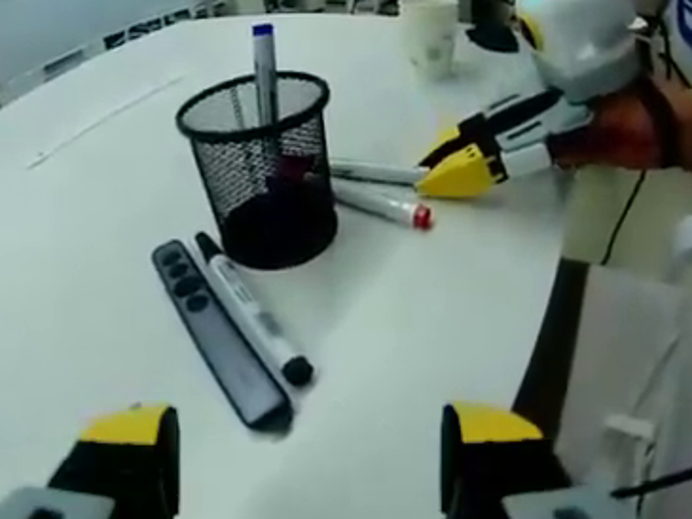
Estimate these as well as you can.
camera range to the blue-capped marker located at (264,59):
22 cm
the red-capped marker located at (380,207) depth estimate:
28 cm
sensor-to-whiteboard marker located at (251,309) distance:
21 cm
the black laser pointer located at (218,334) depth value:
20 cm
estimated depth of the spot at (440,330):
21 cm
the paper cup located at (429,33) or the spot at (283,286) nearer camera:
the spot at (283,286)
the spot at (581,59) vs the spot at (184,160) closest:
the spot at (581,59)
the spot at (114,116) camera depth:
49 cm
